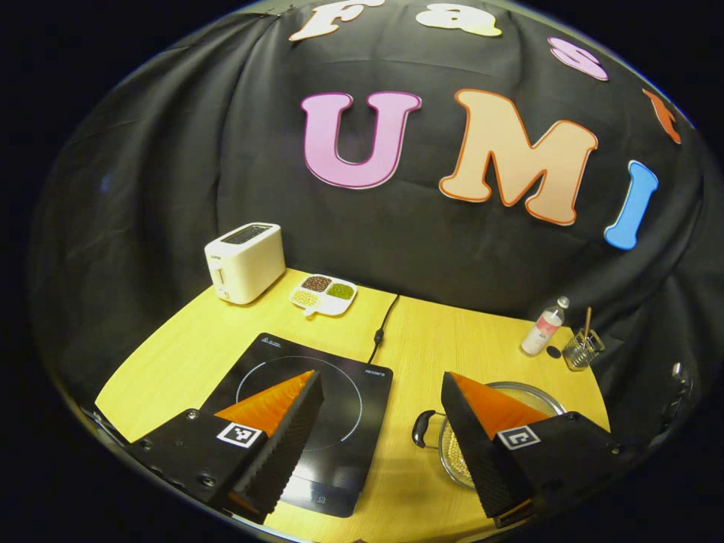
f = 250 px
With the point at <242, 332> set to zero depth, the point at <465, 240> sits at 126mm.
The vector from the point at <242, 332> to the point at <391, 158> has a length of 565mm.
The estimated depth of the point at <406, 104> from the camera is 447mm.
